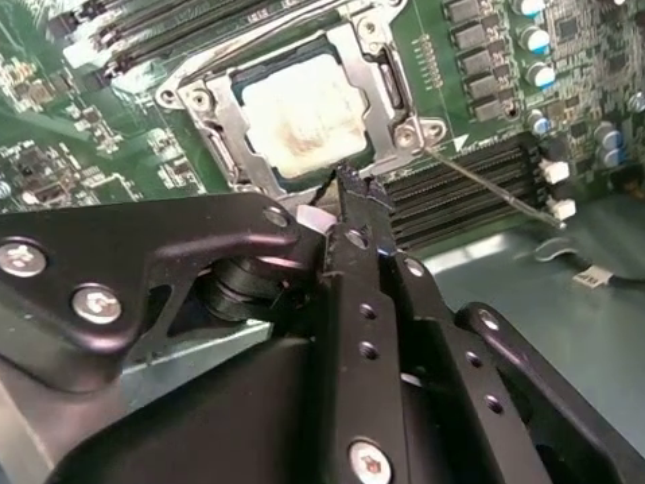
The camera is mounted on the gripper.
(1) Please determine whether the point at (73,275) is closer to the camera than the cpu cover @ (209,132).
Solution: yes
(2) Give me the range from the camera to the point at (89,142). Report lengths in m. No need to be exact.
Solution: 0.22m
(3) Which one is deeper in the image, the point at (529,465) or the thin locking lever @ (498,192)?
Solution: the thin locking lever @ (498,192)
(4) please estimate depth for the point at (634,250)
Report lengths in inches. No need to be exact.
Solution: 9in
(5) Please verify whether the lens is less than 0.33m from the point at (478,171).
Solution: yes
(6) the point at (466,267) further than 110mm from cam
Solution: yes
